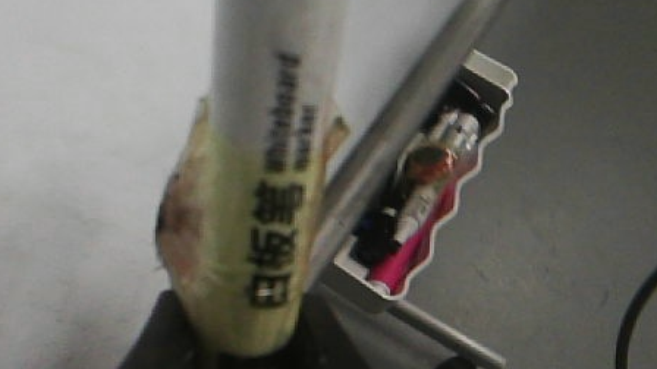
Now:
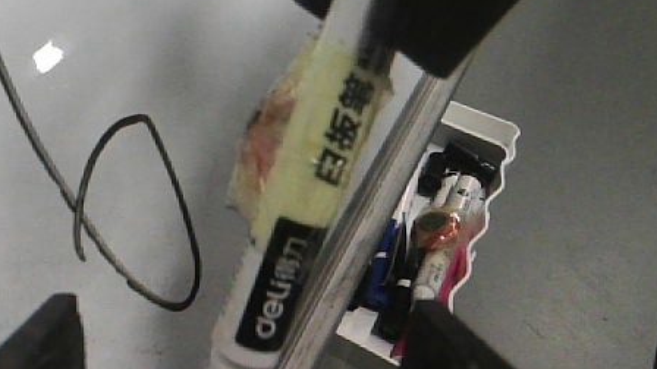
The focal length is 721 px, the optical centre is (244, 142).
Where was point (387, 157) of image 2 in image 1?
[418, 81]
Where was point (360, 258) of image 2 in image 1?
[378, 181]
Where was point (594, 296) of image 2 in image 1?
[541, 248]
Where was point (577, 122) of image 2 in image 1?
[556, 78]
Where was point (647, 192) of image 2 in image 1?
[610, 156]
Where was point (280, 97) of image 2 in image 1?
moved
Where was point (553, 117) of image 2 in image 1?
[534, 70]
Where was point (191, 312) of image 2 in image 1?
hidden
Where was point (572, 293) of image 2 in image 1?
[521, 242]
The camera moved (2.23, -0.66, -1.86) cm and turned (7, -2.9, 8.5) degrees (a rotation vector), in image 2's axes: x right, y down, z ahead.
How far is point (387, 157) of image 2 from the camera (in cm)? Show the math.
Same point in image 1: (418, 81)
Lens distortion: small
Without the rotation = (418, 81) rotated by (-7, 2.9, -8.5) degrees = (452, 141)
Shift in x = 452 − 387 = 65 px
Pixels from centre = 452 − 244 = 208 px
Depth = (focal length × move right − pixels from centre × move ahead) ÷ shift = (721 × 2.23 − 208 × (-1.86)) ÷ 65 = (1607.83 − (-386.88)) ÷ 65 = 1994.71 ÷ 65 = 30.7 cm
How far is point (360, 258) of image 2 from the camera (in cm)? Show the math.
Same point in image 1: (378, 181)
Lens distortion: small
Without the rotation = (378, 181) rotated by (-7, 2.9, -8.5) degrees = (429, 247)
Shift in x = 429 − 360 = 69 px
Pixels from centre = 429 − 244 = 185 px
Depth = (focal length × move right − pixels from centre × move ahead) ÷ shift = (721 × 2.23 − 185 × (-1.86)) ÷ 69 = (1607.83 − (-344.1)) ÷ 69 = 1951.93 ÷ 69 = 28.3 cm
